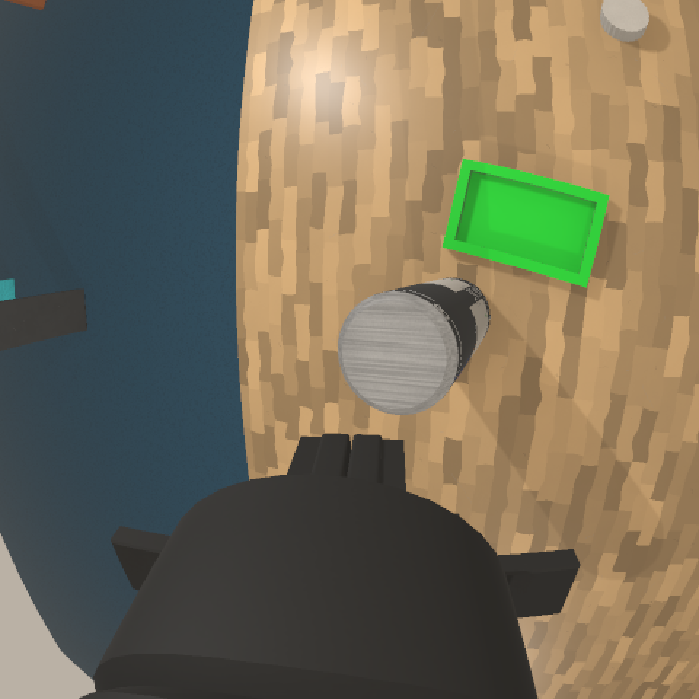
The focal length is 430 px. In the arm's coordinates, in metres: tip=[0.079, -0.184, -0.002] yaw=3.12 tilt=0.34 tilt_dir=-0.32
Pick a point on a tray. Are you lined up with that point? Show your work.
Tray: pixel (526, 220)
Spot straight below the gripper: (407, 405)
Gap right in the image ≈ 0.040 m
Gap up in the image ≈ 0.088 m
Image right, in the arm's axes = (cos(yaw), sin(yaw)) = (cos(3.12), sin(3.12)) = (-1.000, 0.022)
Image up, in the arm's axes = (-sin(yaw), cos(yaw)) = (-0.022, -1.000)
Move = gap right × image right + gap up × image up = 0.040 × (-1.000, 0.022) + 0.088 × (-0.022, -1.000) = (-0.042, -0.087) m
New position = tip + move = (0.079, -0.184) + (-0.042, -0.087) = (0.037, -0.271) m
Distance to move = √((-0.042)² + (-0.087)²) = 0.097 m
Lined up (within 0.02 m)? 0.097 ≥ 0.02, so no
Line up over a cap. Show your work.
Cap: pixel (624, 19)
Spot straight below the gripper: (407, 405)
Gap right in the image ≈ 0.111 m
Gap up in the image ≈ 0.236 m
Image right, in the arm's axes = (cos(yaw), sin(yaw)) = (cos(3.12), sin(3.12)) = (-1.000, 0.022)
Image up, in the arm's axes = (-sin(yaw), cos(yaw)) = (-0.022, -1.000)
Move = gap right × image right + gap up × image up = 0.111 × (-1.000, 0.022) + 0.236 × (-0.022, -1.000) = (-0.116, -0.234) m
New position = tip + move = (0.079, -0.184) + (-0.116, -0.234) = (-0.037, -0.418) m
Distance to move = √((-0.116)² + (-0.234)²) = 0.261 m
Lined up before moving (within 0.02 m)? 0.261 ≥ 0.02, so no
